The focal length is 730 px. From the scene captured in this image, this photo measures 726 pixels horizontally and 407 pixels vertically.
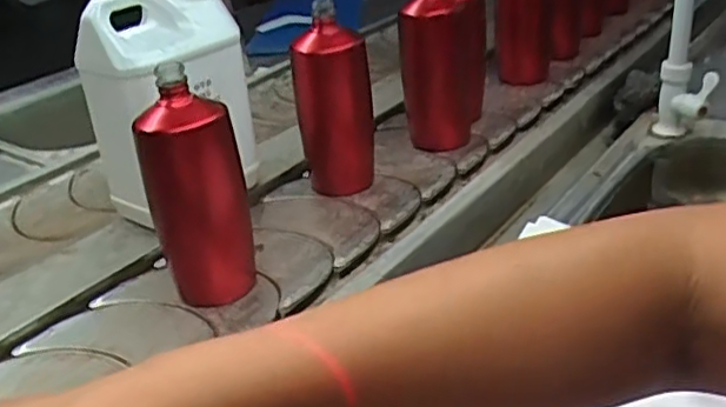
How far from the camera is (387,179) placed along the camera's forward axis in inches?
33.49

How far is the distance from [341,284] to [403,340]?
0.384m

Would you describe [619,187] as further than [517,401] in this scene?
Yes

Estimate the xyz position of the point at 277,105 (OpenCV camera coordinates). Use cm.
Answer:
(-14.3, -16.4, 121.0)

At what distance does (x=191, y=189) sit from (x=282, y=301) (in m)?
0.125

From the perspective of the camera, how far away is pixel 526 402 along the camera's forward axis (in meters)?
0.302

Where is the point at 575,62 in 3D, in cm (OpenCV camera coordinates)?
(32.8, -21.7, 113.6)

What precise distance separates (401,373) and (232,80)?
0.555 m

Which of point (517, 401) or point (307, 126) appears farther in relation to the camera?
point (307, 126)

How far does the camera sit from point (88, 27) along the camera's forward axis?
2.216ft

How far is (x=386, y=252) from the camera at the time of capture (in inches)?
27.39

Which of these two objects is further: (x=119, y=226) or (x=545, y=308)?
(x=119, y=226)

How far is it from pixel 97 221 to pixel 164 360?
60.8cm

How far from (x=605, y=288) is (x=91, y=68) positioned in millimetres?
565

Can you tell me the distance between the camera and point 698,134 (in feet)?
3.073

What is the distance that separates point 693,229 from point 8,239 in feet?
2.536

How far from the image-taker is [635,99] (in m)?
1.026

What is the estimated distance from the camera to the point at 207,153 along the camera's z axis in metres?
0.599

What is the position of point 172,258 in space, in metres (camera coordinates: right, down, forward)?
(-0.170, 0.049, 0.645)

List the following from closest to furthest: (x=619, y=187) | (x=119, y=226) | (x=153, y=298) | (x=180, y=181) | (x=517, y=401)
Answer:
(x=517, y=401), (x=180, y=181), (x=153, y=298), (x=119, y=226), (x=619, y=187)

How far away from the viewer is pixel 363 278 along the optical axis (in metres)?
0.658

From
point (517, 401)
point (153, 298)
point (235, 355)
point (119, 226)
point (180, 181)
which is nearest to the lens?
point (235, 355)

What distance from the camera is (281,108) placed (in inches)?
47.03
